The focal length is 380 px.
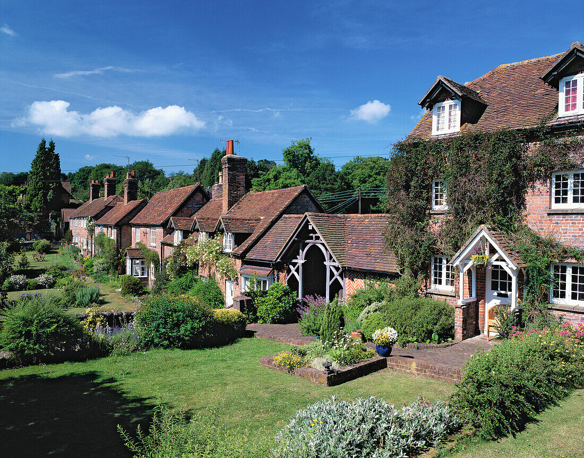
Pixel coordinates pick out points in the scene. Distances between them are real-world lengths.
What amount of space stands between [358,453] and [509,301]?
10.8 meters

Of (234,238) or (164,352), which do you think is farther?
(234,238)

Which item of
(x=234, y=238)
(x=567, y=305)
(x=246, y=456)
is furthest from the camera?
(x=234, y=238)

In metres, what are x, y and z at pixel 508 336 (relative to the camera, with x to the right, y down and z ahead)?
(7.81, 3.89, 13.73)

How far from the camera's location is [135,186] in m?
48.3

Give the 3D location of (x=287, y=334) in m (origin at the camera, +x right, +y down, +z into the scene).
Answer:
(-0.21, 4.85, 17.55)

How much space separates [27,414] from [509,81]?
21658 mm

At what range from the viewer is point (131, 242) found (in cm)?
4250

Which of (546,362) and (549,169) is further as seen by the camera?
(549,169)

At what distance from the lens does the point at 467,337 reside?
14.9 meters

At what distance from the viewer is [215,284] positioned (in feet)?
83.5

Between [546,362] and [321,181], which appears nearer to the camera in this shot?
[546,362]

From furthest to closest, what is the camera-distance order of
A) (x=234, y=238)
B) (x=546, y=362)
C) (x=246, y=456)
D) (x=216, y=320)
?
(x=234, y=238)
(x=216, y=320)
(x=546, y=362)
(x=246, y=456)

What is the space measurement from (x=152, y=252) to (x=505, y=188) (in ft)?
97.6

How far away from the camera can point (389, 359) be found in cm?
1253

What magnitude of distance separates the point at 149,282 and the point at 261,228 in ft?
56.3

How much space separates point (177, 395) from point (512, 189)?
13.8 m

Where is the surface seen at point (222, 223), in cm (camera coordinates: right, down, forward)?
(-445, -38, 2445)

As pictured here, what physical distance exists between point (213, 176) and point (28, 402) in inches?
2765

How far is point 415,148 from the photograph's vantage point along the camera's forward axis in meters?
17.1

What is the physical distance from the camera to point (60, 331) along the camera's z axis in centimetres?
1355

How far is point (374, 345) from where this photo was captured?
566 inches

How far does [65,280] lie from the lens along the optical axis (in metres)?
33.6
